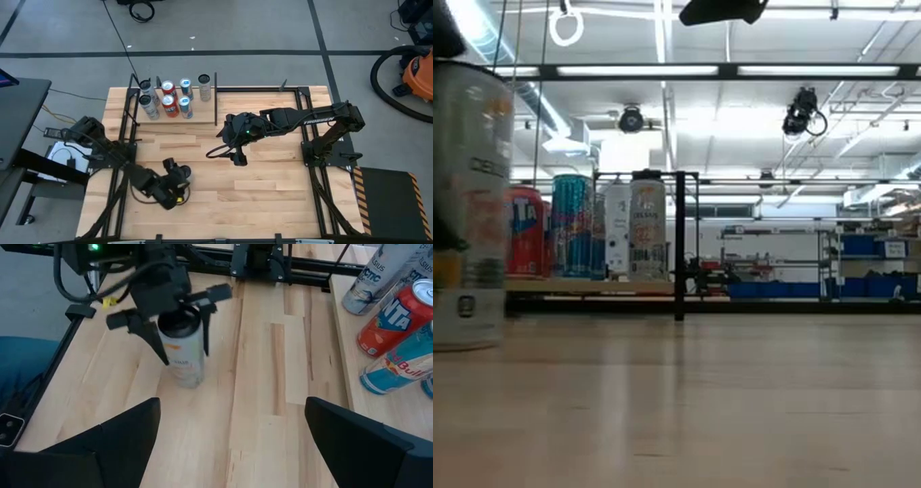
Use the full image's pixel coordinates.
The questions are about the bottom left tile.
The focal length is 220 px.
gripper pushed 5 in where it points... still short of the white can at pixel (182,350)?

yes

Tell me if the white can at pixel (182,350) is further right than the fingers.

no

